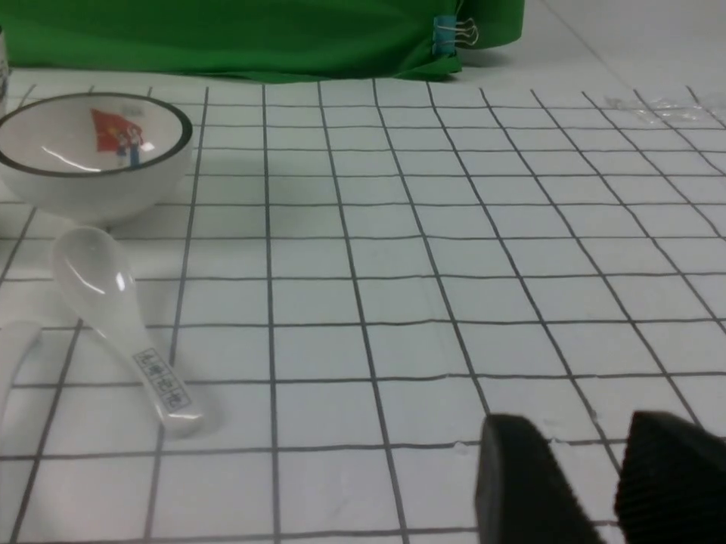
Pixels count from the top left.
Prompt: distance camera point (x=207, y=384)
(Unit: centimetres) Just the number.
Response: 31.4

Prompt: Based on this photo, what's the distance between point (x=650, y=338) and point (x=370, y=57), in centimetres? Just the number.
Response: 40.5

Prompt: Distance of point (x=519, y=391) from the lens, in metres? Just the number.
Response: 0.338

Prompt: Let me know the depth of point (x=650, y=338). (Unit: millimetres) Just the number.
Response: 383

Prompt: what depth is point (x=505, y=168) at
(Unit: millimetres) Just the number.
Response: 532

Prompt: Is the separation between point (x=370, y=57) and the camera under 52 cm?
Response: No

